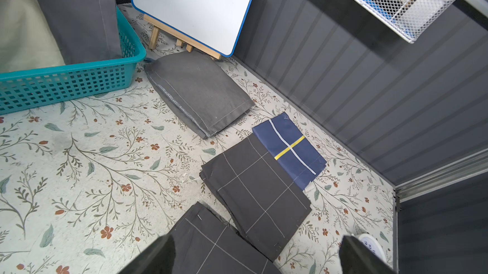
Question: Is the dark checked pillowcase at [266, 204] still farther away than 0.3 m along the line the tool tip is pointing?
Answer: No

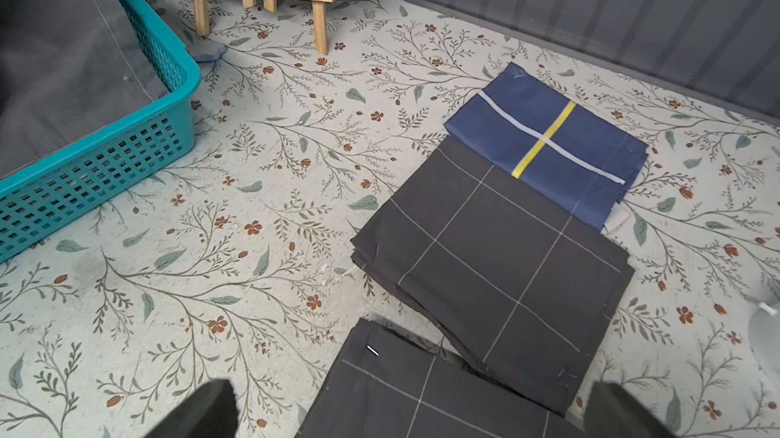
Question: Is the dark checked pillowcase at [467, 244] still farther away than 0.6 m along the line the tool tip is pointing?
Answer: No

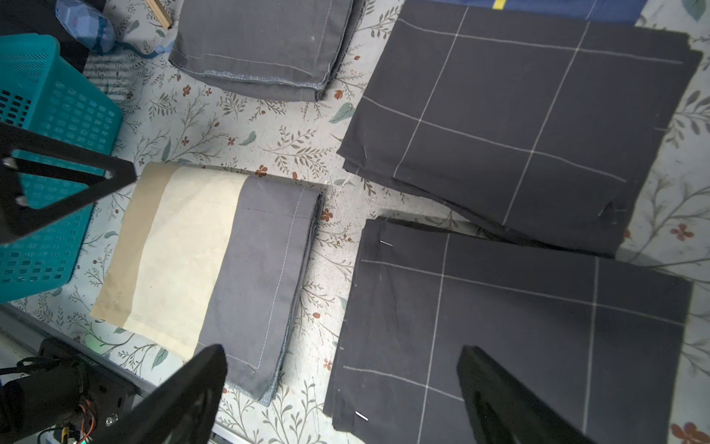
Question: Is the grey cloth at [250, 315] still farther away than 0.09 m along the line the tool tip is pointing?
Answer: Yes

